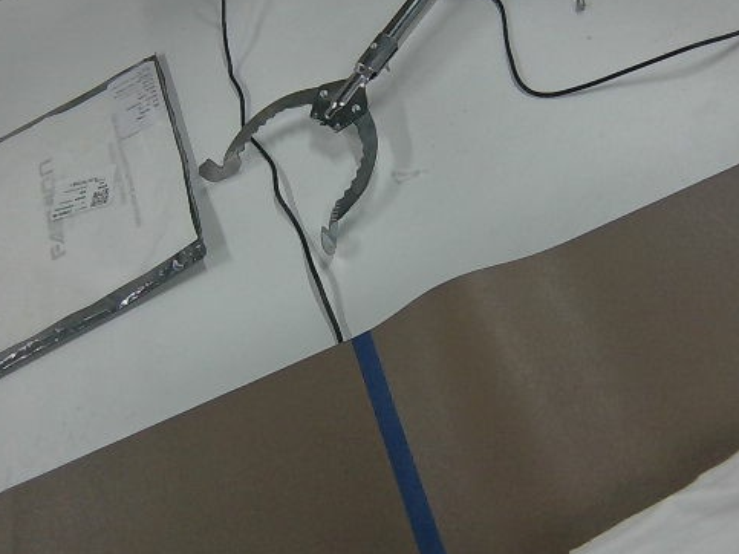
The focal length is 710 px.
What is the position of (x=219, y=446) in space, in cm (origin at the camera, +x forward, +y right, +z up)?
(33.6, -6.9, -7.8)

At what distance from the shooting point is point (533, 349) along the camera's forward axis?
307 millimetres

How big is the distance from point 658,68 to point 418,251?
0.214 metres

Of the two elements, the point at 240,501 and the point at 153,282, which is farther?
the point at 153,282

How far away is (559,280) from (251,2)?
0.496m

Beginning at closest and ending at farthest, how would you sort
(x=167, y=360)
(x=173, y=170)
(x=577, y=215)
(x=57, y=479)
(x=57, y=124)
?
(x=57, y=479)
(x=577, y=215)
(x=167, y=360)
(x=173, y=170)
(x=57, y=124)

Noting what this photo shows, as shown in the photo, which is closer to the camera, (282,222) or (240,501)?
(240,501)

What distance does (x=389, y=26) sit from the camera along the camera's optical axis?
0.546m

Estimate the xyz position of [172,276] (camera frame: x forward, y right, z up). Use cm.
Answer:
(54.0, -14.7, 0.1)

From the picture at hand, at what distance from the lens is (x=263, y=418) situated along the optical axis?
1.101ft

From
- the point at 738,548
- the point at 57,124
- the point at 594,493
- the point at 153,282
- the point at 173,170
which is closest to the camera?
the point at 738,548

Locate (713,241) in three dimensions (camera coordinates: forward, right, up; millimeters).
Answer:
(302, 149, 16)

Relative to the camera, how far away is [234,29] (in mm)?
671

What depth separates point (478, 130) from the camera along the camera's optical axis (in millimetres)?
515

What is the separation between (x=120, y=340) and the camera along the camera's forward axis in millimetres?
530

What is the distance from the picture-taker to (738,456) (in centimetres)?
25.6

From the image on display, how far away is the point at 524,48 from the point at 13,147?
0.485 metres

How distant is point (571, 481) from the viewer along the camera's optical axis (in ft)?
0.908

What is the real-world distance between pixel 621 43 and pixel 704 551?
0.380 metres

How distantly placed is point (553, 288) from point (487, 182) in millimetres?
187

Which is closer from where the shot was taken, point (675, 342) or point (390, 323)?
point (675, 342)

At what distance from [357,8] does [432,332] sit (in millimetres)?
403

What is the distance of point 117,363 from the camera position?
0.520 metres
